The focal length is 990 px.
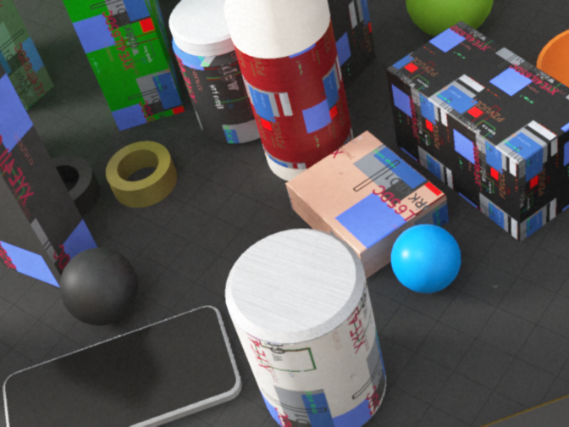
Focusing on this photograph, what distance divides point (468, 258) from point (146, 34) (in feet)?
0.931

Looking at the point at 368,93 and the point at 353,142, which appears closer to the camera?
the point at 353,142

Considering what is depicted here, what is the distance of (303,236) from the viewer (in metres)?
0.536

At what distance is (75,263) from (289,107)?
172mm

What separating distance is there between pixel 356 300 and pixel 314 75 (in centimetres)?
19.0

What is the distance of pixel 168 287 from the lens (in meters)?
0.673

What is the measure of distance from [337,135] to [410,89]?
6.6 cm

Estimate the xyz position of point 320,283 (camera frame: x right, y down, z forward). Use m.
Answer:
(0.019, 0.036, 0.514)

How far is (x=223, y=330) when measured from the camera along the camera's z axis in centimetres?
63.2

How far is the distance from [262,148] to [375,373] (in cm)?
23.9

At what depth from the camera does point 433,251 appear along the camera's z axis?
0.601 m

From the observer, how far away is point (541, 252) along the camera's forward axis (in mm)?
635

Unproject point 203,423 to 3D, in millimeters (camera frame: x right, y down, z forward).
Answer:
(-49, 127, 600)

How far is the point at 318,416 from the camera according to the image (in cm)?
55.3

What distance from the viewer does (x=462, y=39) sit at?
0.667 metres

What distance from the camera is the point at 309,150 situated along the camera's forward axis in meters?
0.686

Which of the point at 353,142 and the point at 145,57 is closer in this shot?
the point at 353,142

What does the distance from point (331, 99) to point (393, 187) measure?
2.84 inches

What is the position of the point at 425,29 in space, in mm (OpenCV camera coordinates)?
(108, -141, 764)

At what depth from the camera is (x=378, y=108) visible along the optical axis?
2.452 ft
